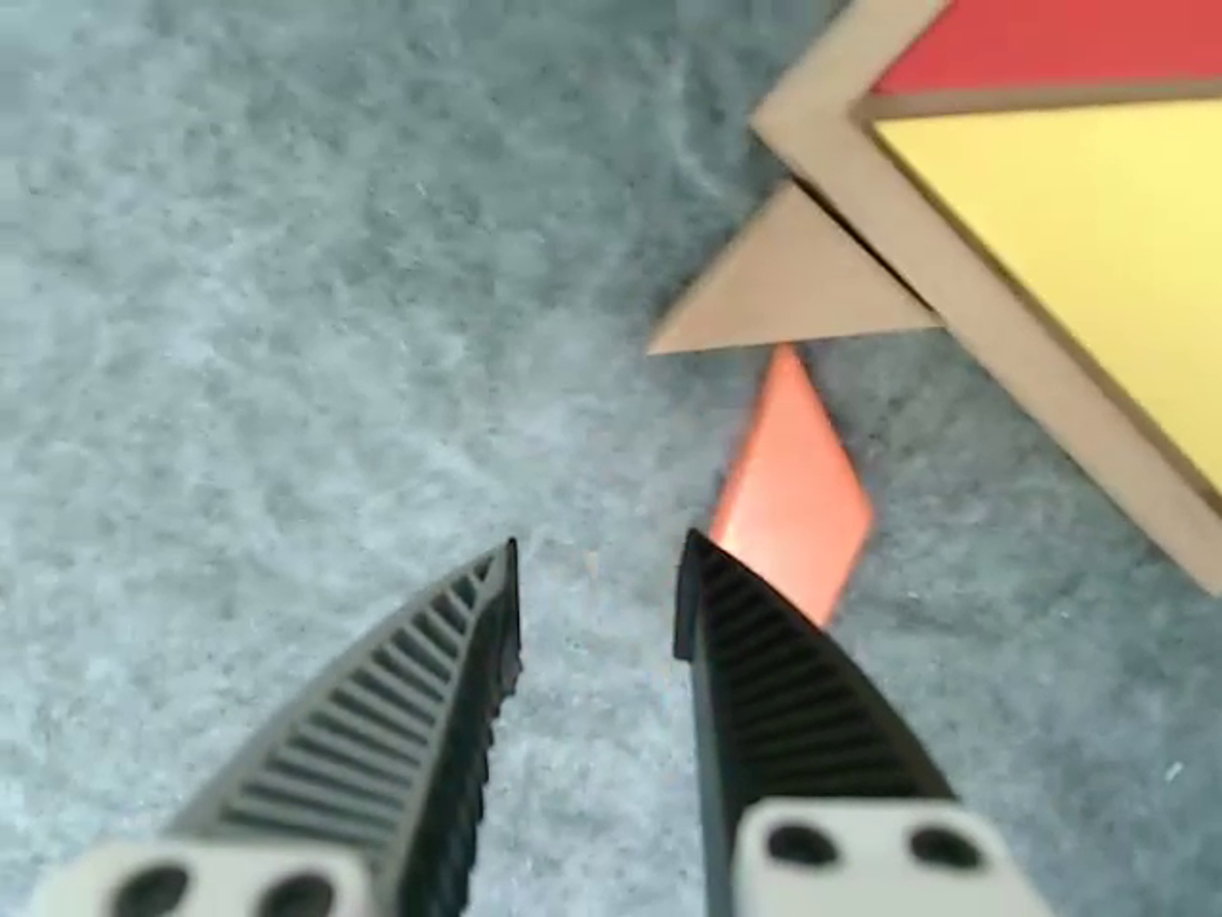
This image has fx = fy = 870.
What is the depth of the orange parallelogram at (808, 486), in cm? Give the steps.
Actual size ≈ 2.5 cm
Opposite edges: (735, 458), (871, 511)
Size in pixels = sqrt((871 - 735)^2 + (511 - 458)^2) = 146 px
Depth = focal length * actual size / size in pixels = 870 * 2.5 / 146 = 14.9 cm
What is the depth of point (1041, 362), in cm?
13.3
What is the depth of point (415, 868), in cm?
7.6
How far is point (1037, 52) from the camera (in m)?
0.115
